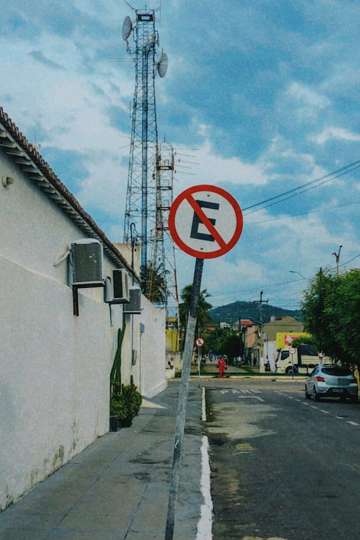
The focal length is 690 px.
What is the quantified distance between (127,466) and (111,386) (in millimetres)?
5552

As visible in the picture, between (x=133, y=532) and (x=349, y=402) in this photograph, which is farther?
(x=349, y=402)

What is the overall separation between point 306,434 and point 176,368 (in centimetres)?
5619

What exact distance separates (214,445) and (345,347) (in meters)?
16.4

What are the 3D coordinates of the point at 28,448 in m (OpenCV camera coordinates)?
(-1.84, 2.17, 8.41)

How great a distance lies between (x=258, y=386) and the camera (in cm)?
4448

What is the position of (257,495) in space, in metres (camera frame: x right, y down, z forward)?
(1.02, 2.96, 9.06)

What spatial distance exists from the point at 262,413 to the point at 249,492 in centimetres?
1318

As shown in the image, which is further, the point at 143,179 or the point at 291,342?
the point at 291,342

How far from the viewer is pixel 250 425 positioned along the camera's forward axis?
1839 centimetres

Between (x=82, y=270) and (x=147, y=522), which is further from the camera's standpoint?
(x=82, y=270)

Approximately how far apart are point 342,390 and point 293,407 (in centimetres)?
474

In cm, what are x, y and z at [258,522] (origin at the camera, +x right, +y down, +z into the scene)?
(87, 279, 759)

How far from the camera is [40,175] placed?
8942 mm

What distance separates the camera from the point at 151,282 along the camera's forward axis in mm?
43269

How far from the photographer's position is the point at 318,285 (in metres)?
35.1

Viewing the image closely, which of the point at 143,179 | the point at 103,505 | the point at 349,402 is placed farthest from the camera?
the point at 143,179

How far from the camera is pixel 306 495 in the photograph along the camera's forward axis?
891cm

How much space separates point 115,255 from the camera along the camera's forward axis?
16876 mm

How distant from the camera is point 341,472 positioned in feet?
34.9

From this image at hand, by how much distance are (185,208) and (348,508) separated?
4936 mm

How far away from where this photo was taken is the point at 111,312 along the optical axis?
16.1 m

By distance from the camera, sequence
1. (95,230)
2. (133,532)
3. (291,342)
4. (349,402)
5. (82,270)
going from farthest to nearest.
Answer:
(291,342), (349,402), (95,230), (82,270), (133,532)
